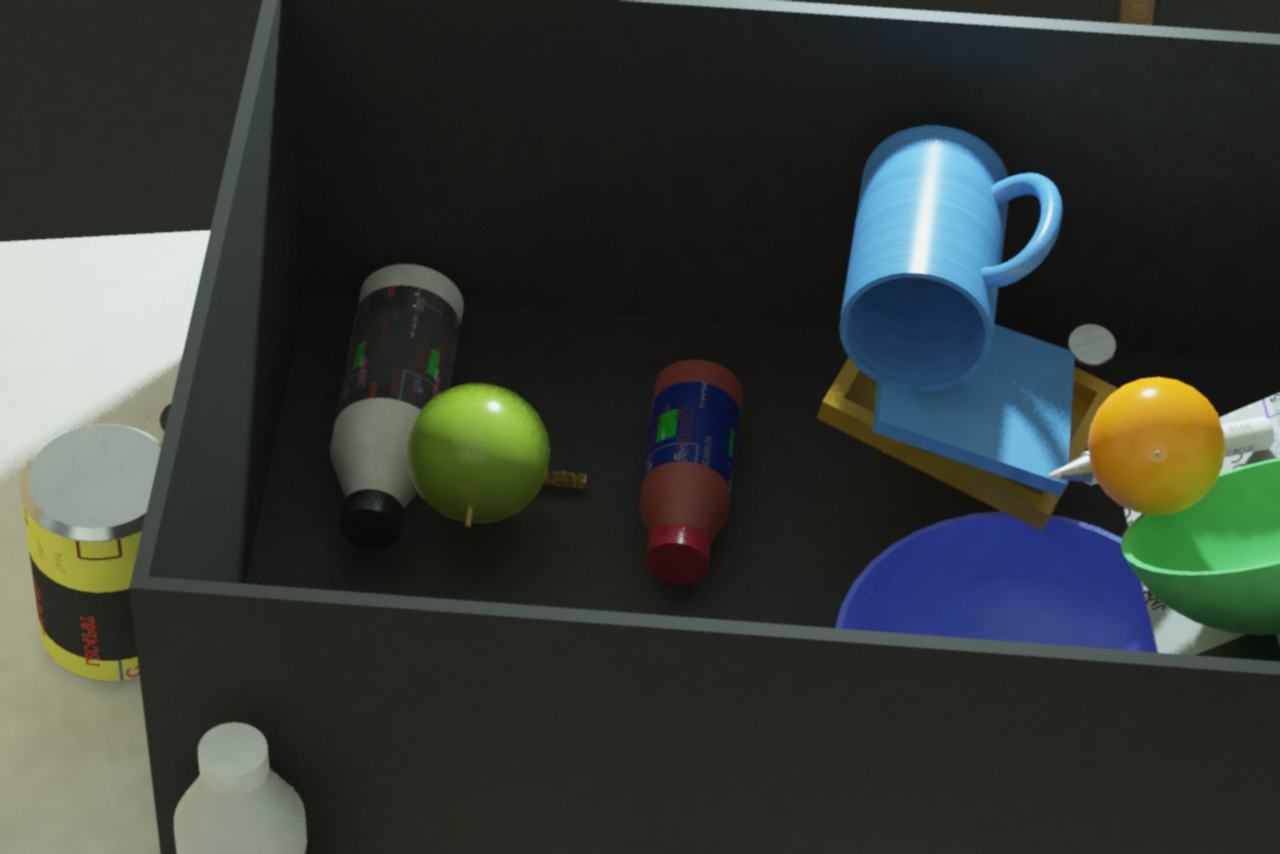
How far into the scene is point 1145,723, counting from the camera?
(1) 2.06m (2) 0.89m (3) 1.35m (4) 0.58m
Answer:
1
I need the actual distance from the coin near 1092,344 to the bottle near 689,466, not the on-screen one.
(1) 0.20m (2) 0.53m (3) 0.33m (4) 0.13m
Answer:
1
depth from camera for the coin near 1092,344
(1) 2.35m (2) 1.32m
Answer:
1
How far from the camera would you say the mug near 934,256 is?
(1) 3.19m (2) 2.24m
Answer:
2
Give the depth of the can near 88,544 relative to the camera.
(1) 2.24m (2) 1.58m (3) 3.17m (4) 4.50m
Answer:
1
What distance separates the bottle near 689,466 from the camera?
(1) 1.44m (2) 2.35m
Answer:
2
